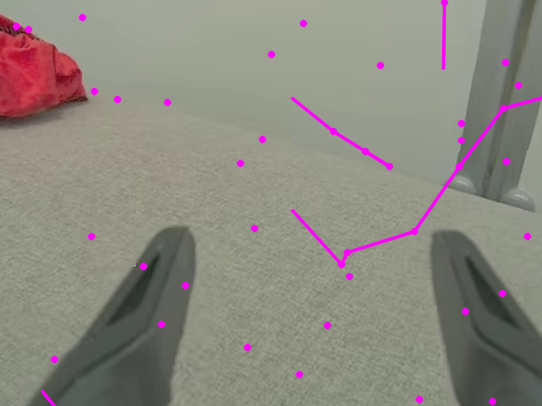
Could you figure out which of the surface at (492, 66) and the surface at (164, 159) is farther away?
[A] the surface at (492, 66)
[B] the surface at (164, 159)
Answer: A
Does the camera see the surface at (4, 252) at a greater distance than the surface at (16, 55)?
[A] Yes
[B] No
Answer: B
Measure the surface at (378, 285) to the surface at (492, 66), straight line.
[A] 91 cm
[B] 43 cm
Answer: B
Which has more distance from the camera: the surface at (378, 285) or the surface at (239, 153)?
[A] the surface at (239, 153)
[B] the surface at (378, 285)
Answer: A
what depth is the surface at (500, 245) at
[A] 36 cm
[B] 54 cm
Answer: A
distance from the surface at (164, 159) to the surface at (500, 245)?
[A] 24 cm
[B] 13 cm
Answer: A
